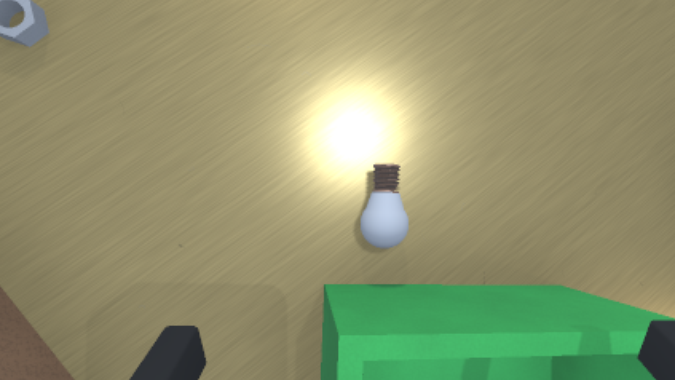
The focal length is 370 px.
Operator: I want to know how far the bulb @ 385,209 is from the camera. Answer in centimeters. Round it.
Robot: 15 cm
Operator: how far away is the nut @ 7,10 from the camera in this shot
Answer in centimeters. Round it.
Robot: 16 cm
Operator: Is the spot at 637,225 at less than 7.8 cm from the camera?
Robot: no
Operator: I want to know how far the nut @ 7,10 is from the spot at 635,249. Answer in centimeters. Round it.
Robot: 30 cm
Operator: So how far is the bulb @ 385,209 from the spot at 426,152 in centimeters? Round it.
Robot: 4 cm
